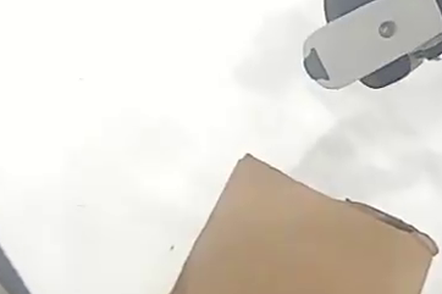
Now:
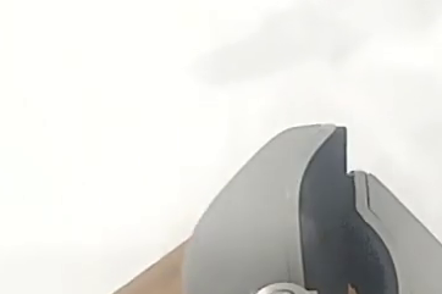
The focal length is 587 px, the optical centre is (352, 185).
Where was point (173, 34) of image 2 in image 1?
[243, 21]
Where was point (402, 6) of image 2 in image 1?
hidden
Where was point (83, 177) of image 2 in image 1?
[163, 102]
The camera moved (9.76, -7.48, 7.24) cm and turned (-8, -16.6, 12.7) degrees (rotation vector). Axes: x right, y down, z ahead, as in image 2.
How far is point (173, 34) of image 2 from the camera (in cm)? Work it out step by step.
Same point in image 1: (243, 21)
Lens distortion: small
Corrected for the turn = (243, 21) rotated by (8, 16.6, -12.7) degrees = (369, -57)
Shift in x = 369 - 173 = 196 px
Pixels from centre = 369 - 352 = 17 px
Depth = (focal length * move right - pixels from centre * move ahead) / shift = (587 * 9.76 - 17 * 7.24) / 196 = (5729.12 - 123.08) / 196 = 5606.04 / 196 = 28.6 cm
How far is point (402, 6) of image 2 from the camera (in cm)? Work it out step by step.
Same point in image 1: hidden, so can't triangulate
Depth by eye ~ 28.0 cm
